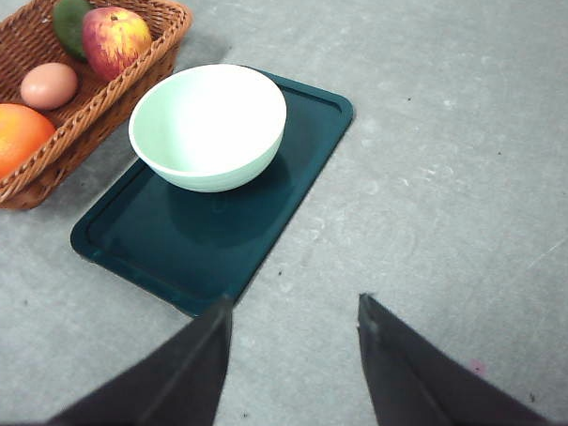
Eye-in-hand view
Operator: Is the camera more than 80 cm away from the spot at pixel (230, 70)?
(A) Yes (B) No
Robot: B
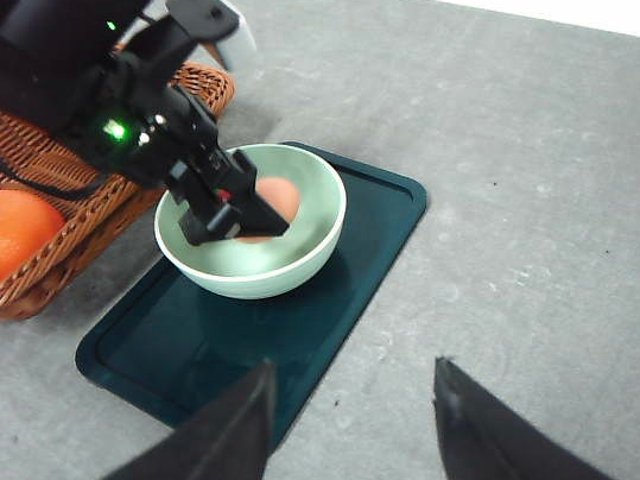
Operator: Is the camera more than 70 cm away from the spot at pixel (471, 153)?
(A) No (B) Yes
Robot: A
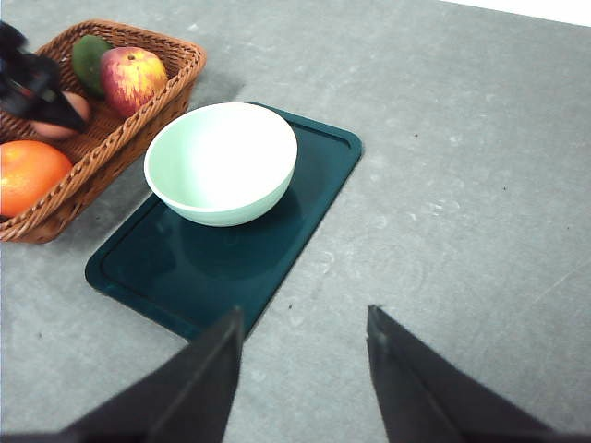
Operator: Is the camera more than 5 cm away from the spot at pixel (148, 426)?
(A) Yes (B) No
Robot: A
